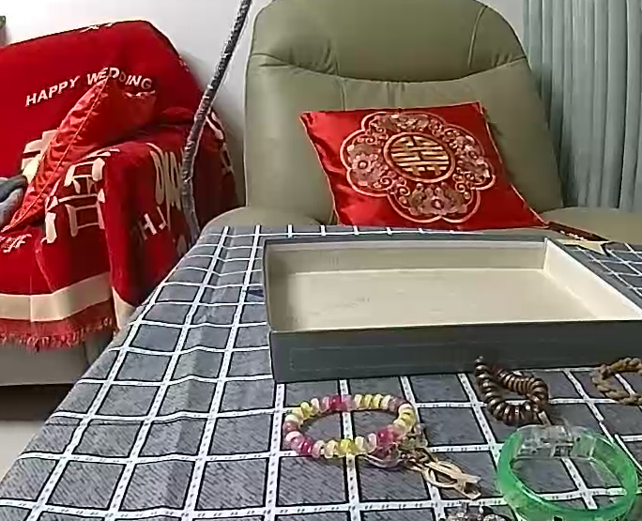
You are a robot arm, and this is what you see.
Kindly provide the distance between the green armchair near [394, 73] and the shallow grey tray near [468, 343].
~4 ft

Compare the green armchair near [394, 73] with the shallow grey tray near [468, 343]: which one is closer to the camera?
The shallow grey tray

The spot at pixel [102, 19] and the spot at pixel [313, 65]: which is further from the camera?
The spot at pixel [102, 19]

What's the distance to the spot at pixel [357, 212] from the camera position?
~4 ft

Nearer to camera: the spot at pixel [421, 316], or the spot at pixel [416, 128]?
The spot at pixel [421, 316]

Judging from the image, how far is the spot at pixel [416, 128] from the spot at pixel [313, 65]?
~1 ft

I'd like the distance from the camera to the spot at pixel [583, 186].
~5 ft

I want to know how far the spot at pixel [372, 321] is from the spot at pixel [583, 186].
~4 ft

